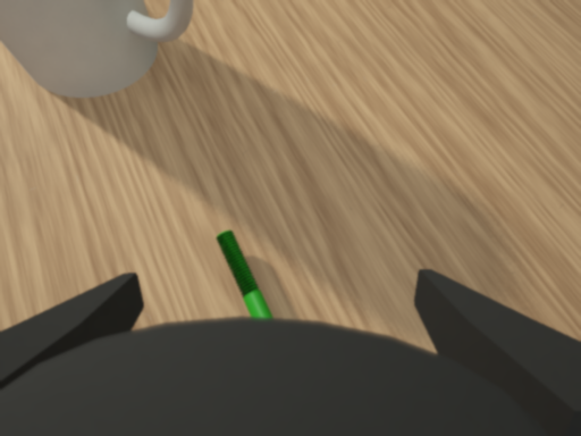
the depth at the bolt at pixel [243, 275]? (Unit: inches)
5.0 inches
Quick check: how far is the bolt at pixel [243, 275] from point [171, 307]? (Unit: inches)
1.3 inches
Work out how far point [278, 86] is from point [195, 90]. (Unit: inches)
1.8 inches
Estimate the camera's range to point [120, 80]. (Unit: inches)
6.7 inches
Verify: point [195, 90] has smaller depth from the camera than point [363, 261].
no
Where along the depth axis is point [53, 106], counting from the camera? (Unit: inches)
6.6 inches
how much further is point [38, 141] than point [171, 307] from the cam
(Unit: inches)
1.0 inches
